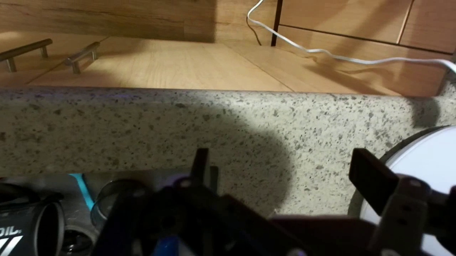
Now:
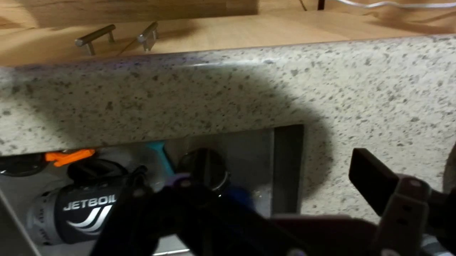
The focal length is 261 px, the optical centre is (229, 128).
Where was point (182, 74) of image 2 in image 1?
[89, 110]
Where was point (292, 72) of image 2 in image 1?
[204, 116]
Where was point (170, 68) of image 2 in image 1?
[76, 103]
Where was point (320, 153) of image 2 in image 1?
[232, 194]
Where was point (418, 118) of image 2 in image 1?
[322, 166]
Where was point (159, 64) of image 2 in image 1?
[62, 98]
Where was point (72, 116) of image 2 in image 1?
out of view
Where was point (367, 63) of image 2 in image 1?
[275, 114]
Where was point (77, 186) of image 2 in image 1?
out of view
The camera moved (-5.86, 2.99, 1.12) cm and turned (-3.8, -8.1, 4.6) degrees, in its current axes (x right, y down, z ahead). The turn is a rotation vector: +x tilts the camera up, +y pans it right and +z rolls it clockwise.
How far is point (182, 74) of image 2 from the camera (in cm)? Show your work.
In image 1: (89, 110)
Lens distortion: small
Corrected for the turn = (89, 110) rotated by (3.8, 8.1, -4.6) degrees = (131, 103)
Parallax in x = 131 − 182 = -51 px
Pixels from centre = 131 − 229 = -98 px
Depth = (focal length × move right − pixels from centre × move ahead) / parallax = (261 × (-5.86) − (-98) × 1.12) / (-51) = (-1529.46 − (-109.76)) / (-51) = -1419.7 / (-51) = 27.8 cm
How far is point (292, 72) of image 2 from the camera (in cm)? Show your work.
In image 1: (204, 116)
Lens distortion: small
Corrected for the turn = (204, 116) rotated by (3.8, 8.1, -4.6) degrees = (239, 99)
Parallax in x = 239 − 292 = -53 px
Pixels from centre = 239 − 229 = 10 px
Depth = (focal length × move right − pixels from centre × move ahead) / parallax = (261 × (-5.86) − 10 × 1.12) / (-53) = (-1529.46 − 11.2) / (-53) = -1540.66 / (-53) = 29.1 cm
